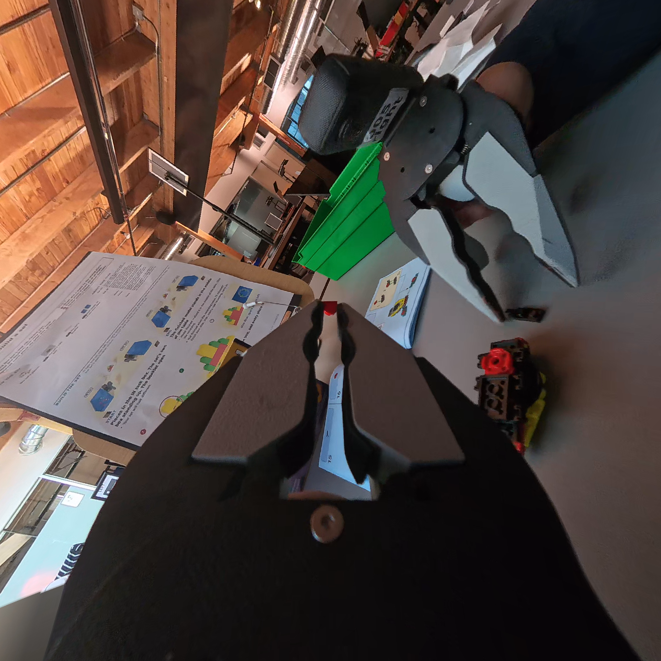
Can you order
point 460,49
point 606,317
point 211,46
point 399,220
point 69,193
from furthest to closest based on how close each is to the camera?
point 69,193 > point 211,46 > point 460,49 > point 399,220 > point 606,317

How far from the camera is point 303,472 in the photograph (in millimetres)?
311

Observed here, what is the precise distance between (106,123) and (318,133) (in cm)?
455.9

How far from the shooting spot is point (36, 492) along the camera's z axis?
442.5 centimetres

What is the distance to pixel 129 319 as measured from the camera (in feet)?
1.43

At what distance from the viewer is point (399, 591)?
0.04 metres

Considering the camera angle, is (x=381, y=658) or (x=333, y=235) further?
(x=333, y=235)

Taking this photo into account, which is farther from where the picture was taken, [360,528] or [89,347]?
[89,347]

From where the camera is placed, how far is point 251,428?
0.07 m

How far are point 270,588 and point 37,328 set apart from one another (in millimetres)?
631

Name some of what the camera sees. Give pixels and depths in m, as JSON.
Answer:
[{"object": "printed sheet", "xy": [143, 339], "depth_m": 0.414}, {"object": "green bin", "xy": [350, 221], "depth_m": 0.451}, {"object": "black plate", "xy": [528, 314], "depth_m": 0.175}]

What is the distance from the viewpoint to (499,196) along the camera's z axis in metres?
0.17

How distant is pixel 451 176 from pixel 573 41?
4.84 inches

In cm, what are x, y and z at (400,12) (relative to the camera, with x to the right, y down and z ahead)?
(99.6, -451.8, 394.1)

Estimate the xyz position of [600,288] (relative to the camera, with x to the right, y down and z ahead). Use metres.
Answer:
(0.149, -0.023, 0.153)

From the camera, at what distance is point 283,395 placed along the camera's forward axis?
8.1 cm

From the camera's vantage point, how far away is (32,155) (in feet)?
10.15

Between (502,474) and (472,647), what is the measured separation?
0.03 m
